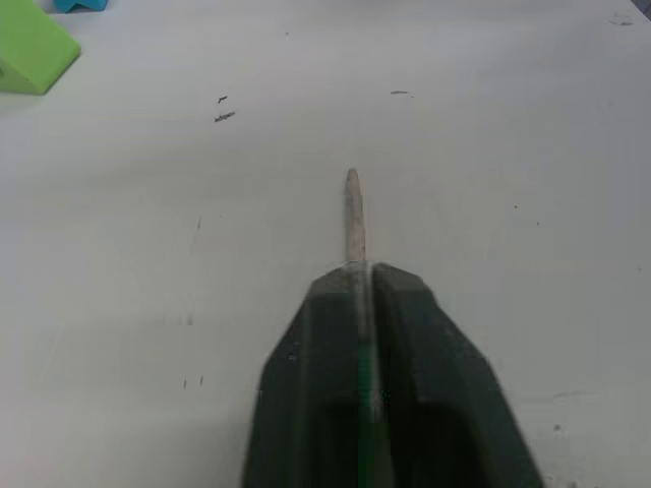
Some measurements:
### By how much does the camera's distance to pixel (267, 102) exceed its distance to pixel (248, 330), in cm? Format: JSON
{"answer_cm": 4.5}

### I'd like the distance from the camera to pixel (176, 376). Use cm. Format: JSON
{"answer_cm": 9.6}

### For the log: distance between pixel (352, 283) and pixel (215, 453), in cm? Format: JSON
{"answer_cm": 4.7}

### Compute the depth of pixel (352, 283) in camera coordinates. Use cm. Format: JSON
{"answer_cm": 8.7}

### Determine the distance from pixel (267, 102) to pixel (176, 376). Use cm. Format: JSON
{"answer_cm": 9.8}

